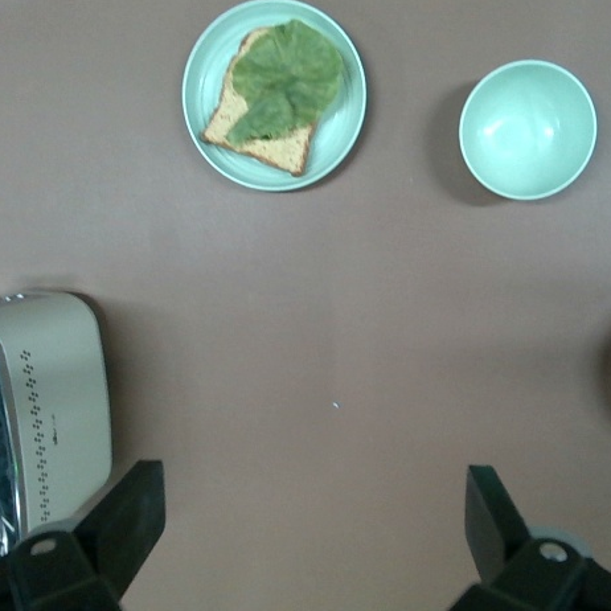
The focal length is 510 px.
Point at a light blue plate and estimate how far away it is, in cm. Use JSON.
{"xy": [339, 127], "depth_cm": 55.8}
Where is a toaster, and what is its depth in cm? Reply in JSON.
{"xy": [16, 433], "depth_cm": 45.2}
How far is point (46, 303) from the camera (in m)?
0.541
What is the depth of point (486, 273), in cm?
58.0
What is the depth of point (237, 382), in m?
0.610
